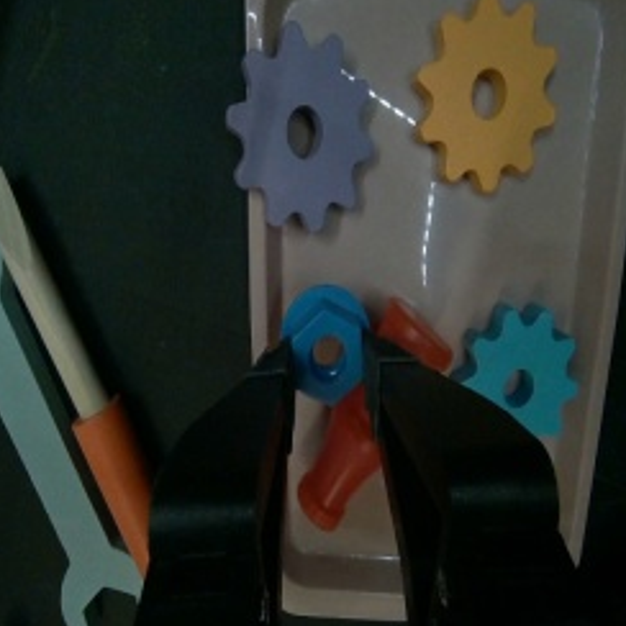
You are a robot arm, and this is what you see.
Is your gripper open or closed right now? Partly closed, around a blue nut.
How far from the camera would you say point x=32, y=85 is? Its depth is about 15 cm.
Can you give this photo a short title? Toy gears and tools in dim light
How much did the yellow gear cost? Can't tell from the photo.
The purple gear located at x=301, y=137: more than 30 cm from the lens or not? Nope.
